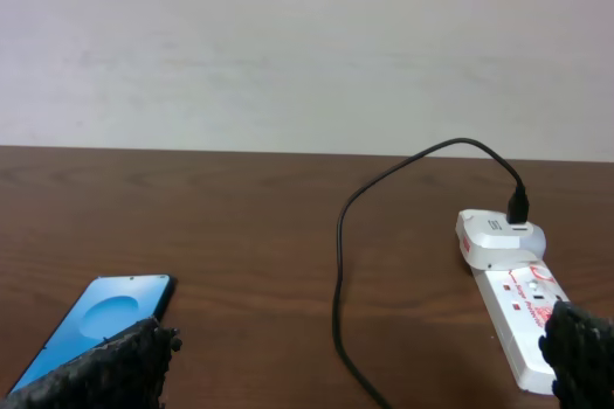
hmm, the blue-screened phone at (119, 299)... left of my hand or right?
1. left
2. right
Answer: 1.
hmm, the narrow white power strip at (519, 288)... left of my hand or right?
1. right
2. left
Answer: 1.
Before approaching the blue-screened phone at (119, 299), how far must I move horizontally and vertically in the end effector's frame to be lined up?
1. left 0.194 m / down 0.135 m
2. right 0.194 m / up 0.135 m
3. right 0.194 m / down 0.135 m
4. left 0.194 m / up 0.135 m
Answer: 1.
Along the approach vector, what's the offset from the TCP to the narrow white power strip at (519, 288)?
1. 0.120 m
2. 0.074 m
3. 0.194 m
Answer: 3.
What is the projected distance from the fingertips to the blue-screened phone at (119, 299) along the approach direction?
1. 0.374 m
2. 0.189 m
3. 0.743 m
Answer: 2.
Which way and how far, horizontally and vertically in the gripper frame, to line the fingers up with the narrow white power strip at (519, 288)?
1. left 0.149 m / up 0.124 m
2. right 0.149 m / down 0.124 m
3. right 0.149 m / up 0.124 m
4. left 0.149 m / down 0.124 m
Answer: 2.
